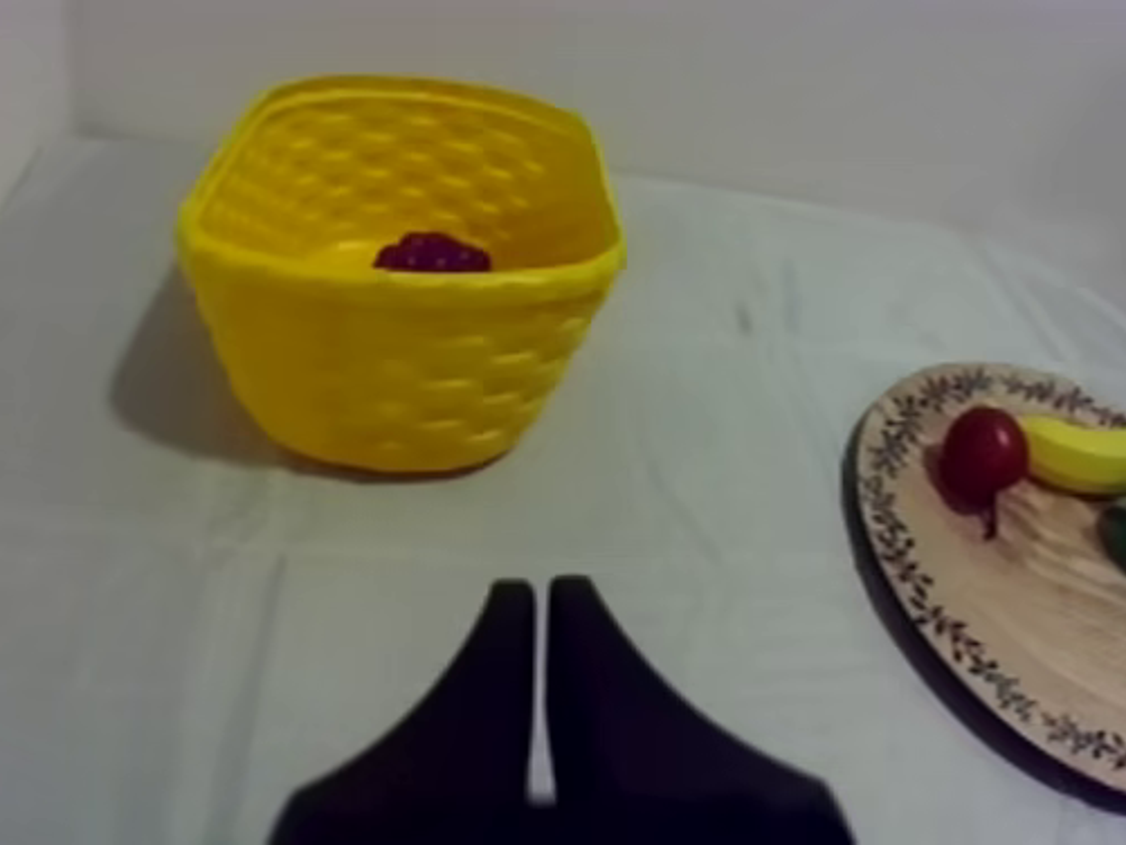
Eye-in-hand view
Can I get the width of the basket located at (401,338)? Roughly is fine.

176 millimeters.

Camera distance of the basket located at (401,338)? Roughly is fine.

333 millimeters.

